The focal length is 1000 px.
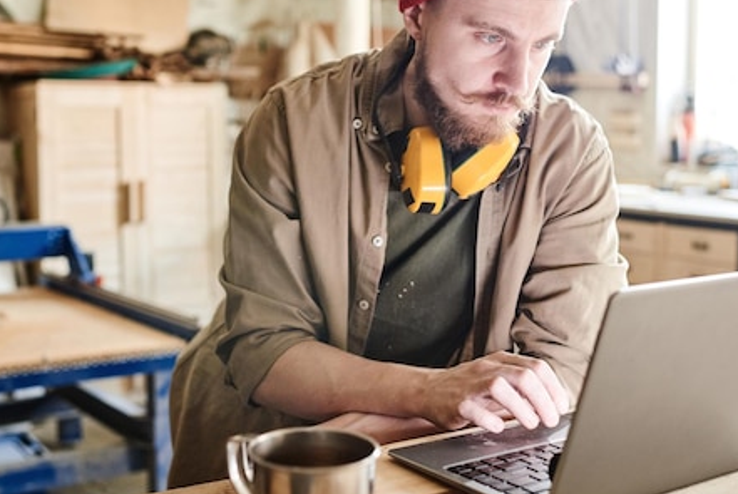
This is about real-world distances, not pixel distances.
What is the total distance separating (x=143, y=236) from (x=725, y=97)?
3.15 m

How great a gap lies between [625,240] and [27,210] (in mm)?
2950

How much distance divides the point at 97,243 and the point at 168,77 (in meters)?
0.93

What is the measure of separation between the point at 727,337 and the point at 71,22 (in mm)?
4904

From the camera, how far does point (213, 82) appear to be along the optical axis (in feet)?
17.9

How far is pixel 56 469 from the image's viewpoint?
281cm

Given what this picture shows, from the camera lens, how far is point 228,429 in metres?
1.67

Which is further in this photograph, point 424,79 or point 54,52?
point 54,52

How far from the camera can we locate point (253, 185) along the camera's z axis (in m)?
1.55

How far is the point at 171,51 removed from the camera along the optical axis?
5.65 m

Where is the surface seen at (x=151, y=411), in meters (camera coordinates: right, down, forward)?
(-0.61, 0.46, 2.84)

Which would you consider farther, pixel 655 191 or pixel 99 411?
pixel 655 191

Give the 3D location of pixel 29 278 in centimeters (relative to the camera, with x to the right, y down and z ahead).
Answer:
(-169, 16, 499)

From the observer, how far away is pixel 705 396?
0.98m

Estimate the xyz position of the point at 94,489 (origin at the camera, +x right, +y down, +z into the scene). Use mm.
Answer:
(-1027, 907, 3767)

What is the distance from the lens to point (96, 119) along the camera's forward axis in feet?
16.3

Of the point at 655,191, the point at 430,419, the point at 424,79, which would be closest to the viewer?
the point at 430,419

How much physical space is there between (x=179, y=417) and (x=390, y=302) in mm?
443

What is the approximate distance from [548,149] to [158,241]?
3968mm

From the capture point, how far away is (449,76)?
149cm

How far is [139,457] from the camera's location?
291cm

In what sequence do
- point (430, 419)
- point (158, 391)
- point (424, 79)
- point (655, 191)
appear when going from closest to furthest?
point (430, 419) < point (424, 79) < point (158, 391) < point (655, 191)
